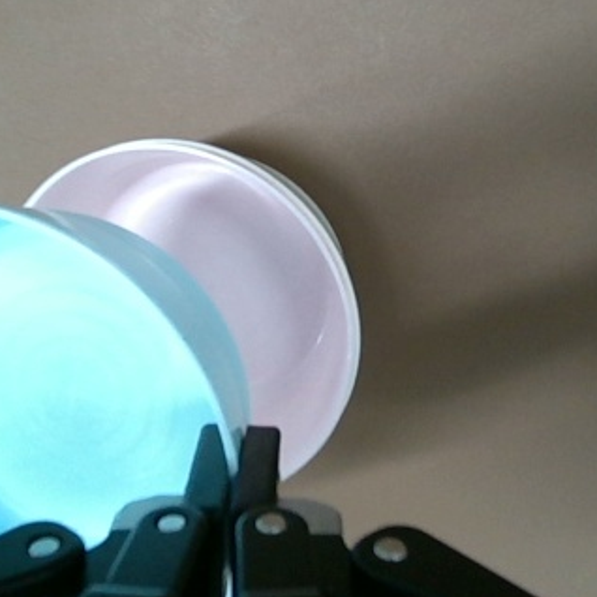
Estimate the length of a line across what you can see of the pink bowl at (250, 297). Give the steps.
Actual size ~ 11.3 cm
Edge pixels: (117, 144), (350, 394)
Size in the image = sqrt((350 - 117)**2 + (394 - 144)**2) = 342 px
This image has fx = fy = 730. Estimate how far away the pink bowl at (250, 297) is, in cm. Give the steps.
Distance = focal length * actual size / size in the image = 730 * 11.3 / 342 = 24.1 cm
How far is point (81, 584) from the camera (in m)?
0.108
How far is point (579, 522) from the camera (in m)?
0.255
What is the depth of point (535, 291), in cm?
24.3
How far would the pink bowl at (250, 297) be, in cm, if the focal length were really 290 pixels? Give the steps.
Distance = focal length * actual size / size in the image = 290 * 11.3 / 342 = 9.6 cm
